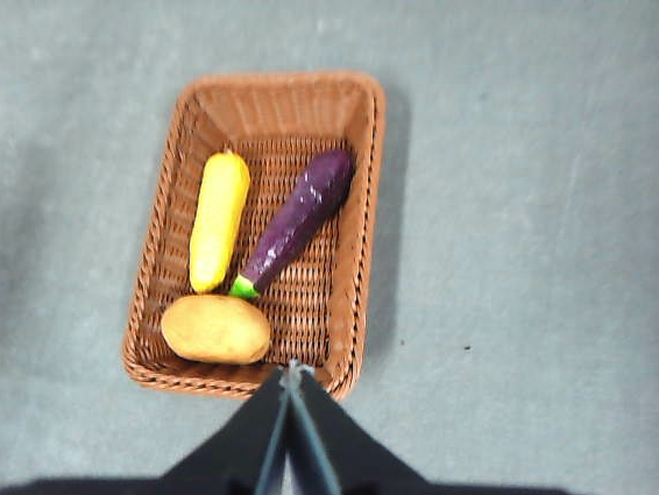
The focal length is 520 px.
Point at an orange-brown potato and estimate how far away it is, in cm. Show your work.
Pixel: (214, 327)
Edge pixels: (160, 325), (270, 332)
Size in pixels = √((270 − 160)² + (332 − 325)²) = 110 px
True size ≈ 8.8 cm
Distance from the camera = focal length × true size ÷ size in pixels = 520 × 8.8 ÷ 110 = 41.6 cm
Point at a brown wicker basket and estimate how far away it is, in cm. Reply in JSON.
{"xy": [345, 280], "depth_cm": 42.7}
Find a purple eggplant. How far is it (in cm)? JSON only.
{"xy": [299, 219], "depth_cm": 44.8}
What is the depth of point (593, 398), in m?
0.414
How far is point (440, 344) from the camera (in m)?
0.446
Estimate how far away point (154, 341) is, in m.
0.440
